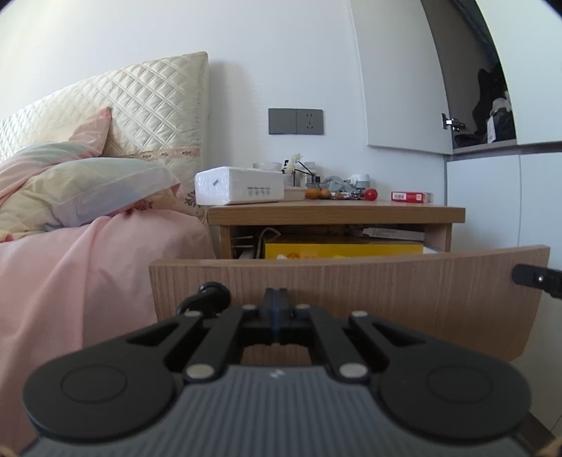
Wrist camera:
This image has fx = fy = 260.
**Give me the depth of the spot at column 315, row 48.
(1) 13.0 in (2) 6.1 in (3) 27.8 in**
(3) 27.8 in

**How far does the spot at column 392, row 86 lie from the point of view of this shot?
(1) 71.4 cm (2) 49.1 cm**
(1) 71.4 cm

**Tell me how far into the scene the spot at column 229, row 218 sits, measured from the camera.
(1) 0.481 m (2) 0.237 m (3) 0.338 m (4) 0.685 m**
(3) 0.338 m

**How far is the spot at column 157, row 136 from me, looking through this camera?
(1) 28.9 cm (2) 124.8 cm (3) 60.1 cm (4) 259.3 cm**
(3) 60.1 cm

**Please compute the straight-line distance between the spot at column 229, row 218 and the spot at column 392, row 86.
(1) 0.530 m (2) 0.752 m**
(2) 0.752 m

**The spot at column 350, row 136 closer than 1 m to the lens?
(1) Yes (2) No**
(1) Yes

